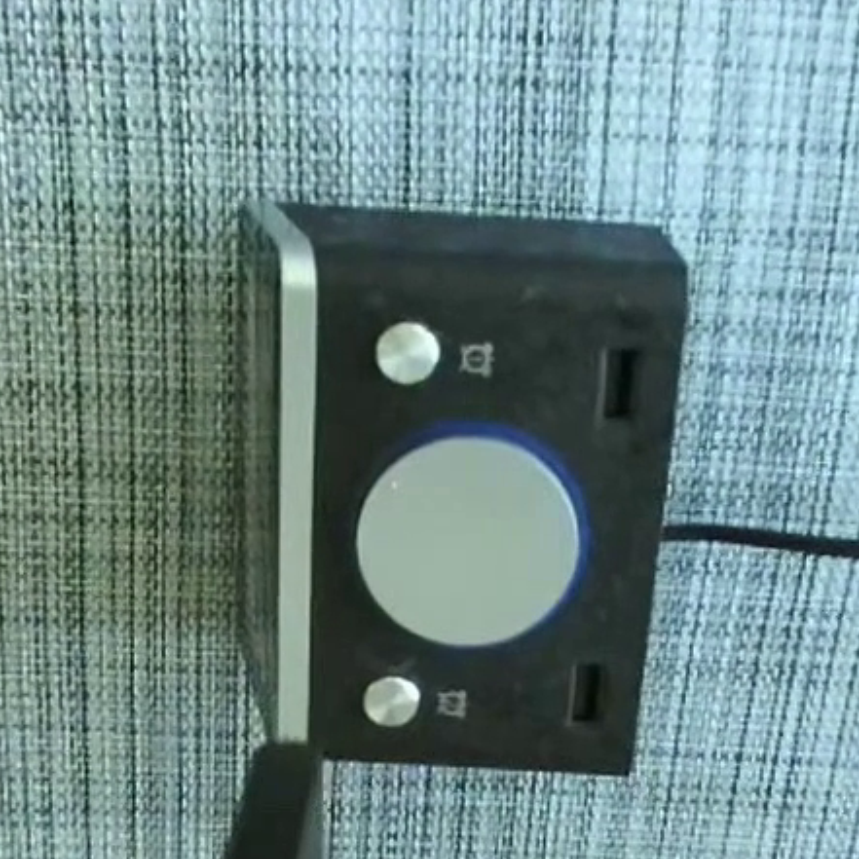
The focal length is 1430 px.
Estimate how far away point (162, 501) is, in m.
0.320
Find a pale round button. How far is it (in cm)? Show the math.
Location: (472, 538)
Edge pixels: (355, 541), (583, 541)
Apparent size = 583 - 355 = 228 px
Actual size ≈ 4.2 cm
Depth = focal length · actual size / apparent size = 1430 · 4.2 / 228 = 26.3 cm
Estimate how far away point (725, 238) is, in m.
0.301
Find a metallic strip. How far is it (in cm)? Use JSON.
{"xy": [297, 462], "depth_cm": 25.4}
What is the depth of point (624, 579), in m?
0.270
